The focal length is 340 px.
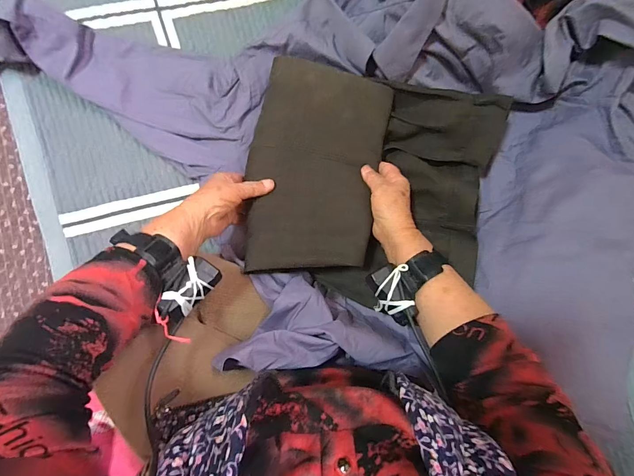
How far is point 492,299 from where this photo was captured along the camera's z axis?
448mm

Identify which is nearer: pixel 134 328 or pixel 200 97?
pixel 134 328

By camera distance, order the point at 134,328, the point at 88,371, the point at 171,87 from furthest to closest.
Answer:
the point at 171,87 → the point at 134,328 → the point at 88,371

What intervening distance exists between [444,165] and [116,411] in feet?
1.75

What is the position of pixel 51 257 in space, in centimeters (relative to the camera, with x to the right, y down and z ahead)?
(-42.5, 3.1, 54.2)

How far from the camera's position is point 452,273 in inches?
16.28

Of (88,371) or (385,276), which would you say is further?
(385,276)

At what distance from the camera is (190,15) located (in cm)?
58.5

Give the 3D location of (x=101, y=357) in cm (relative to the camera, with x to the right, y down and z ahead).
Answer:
(-19.6, 10.8, 30.9)

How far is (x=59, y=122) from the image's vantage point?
1.825 ft

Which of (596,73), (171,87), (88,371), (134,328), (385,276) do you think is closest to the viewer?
(88,371)

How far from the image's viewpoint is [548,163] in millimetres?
483

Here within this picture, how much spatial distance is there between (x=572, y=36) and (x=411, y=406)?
0.52m

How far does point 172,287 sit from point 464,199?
384 mm

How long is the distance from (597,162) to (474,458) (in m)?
0.44

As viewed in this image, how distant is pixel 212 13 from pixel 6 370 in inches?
23.47

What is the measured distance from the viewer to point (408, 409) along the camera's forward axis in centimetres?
21.8

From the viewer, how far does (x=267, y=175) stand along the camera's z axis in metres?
0.49

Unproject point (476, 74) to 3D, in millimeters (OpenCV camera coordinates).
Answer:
(242, -247, 515)

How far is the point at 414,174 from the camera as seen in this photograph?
49.8 centimetres

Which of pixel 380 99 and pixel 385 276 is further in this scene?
pixel 380 99

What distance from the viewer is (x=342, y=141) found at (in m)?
0.51

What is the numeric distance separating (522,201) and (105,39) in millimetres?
694
